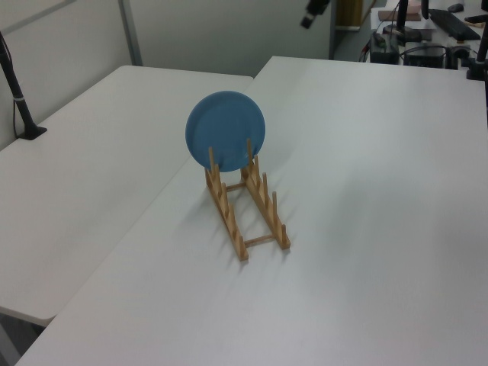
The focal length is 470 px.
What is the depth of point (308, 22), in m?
0.996
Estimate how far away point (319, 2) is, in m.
0.946
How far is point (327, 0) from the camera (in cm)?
97.2
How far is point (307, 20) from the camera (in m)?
0.995
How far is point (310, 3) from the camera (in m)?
0.953
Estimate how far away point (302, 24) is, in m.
1.006
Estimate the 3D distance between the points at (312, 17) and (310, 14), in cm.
0.7
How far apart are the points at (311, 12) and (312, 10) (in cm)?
0.5
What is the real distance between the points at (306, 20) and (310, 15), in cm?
1.3
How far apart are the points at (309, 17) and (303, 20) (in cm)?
1.5
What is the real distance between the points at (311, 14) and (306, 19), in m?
0.015
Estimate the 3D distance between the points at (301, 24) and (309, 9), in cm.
4.9
